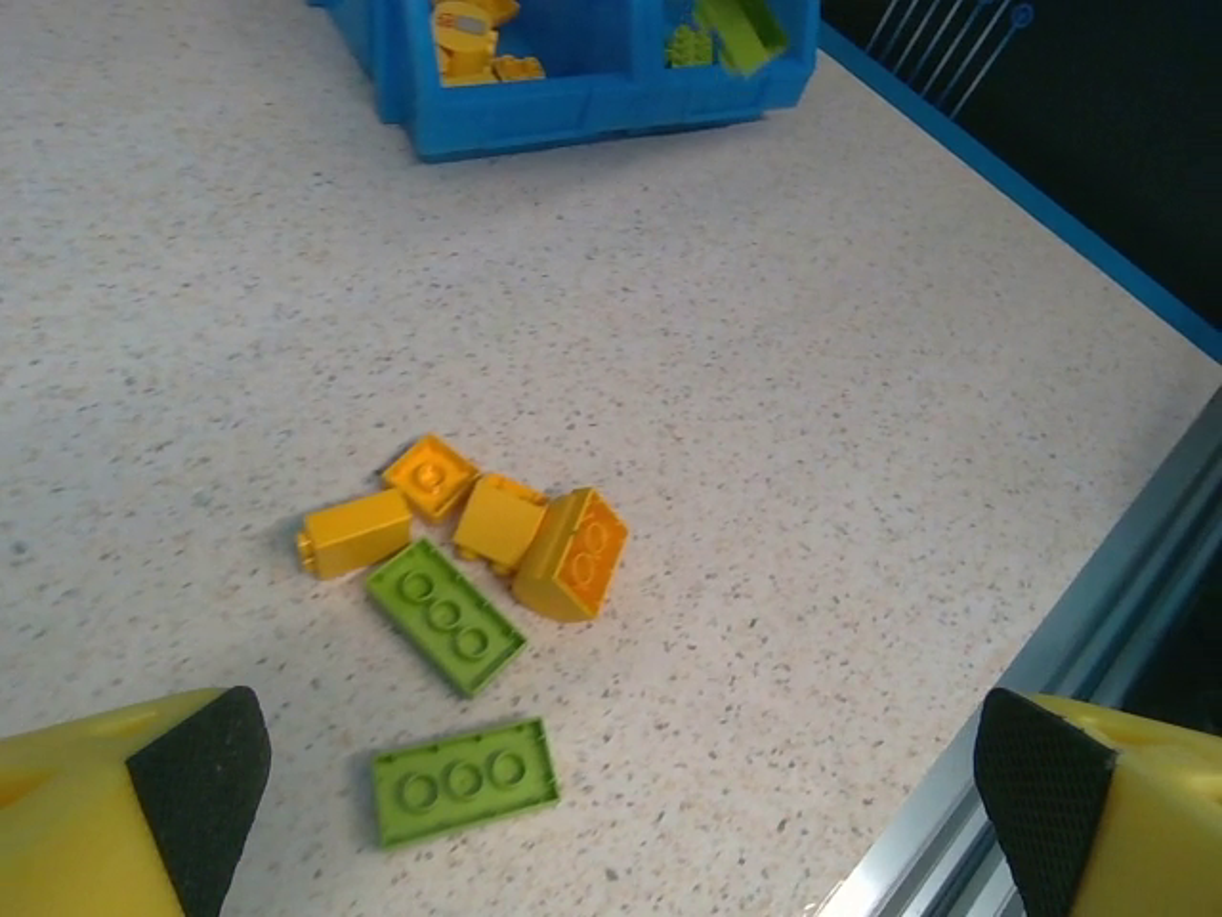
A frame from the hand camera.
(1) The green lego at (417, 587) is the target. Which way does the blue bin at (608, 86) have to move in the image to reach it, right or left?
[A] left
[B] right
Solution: [A] left
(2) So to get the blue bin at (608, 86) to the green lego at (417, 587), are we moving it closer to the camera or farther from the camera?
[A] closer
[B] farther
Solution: [A] closer
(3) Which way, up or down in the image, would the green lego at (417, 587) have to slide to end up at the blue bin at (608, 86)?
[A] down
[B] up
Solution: [B] up
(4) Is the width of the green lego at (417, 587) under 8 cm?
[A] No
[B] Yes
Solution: [B] Yes
